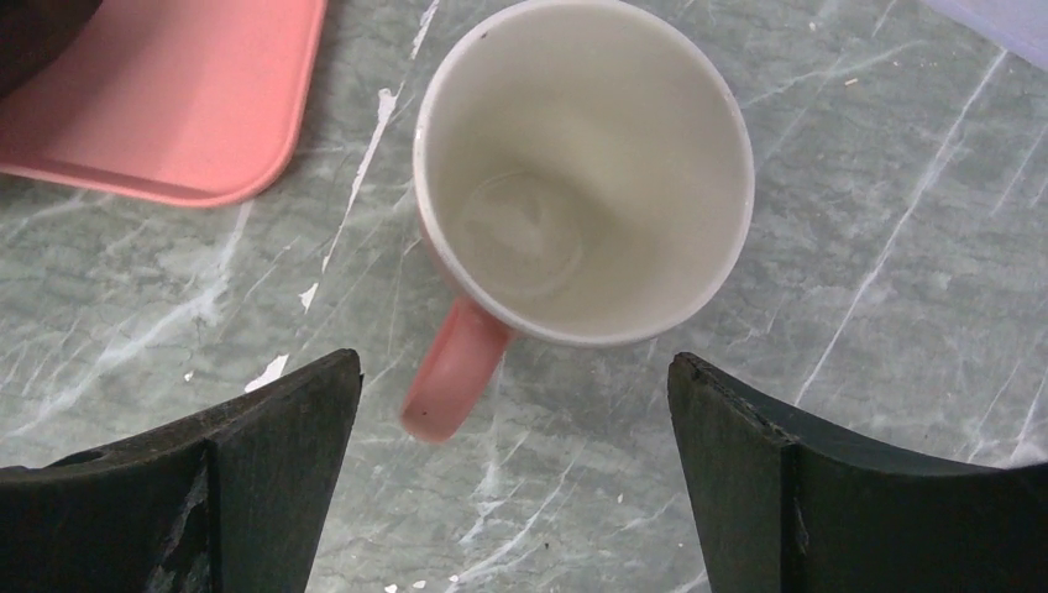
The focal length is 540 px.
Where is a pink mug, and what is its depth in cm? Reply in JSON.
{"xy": [580, 222], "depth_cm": 22.3}
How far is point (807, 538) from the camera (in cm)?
7.1
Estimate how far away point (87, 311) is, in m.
0.190
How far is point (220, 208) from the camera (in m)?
0.201
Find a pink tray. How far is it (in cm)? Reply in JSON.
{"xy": [158, 117], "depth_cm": 19.5}
